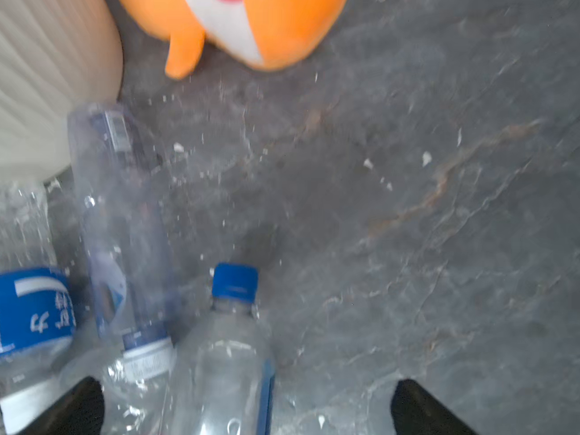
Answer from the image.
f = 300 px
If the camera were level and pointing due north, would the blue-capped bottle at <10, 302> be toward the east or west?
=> west
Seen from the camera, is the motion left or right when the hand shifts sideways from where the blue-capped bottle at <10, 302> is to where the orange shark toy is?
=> right
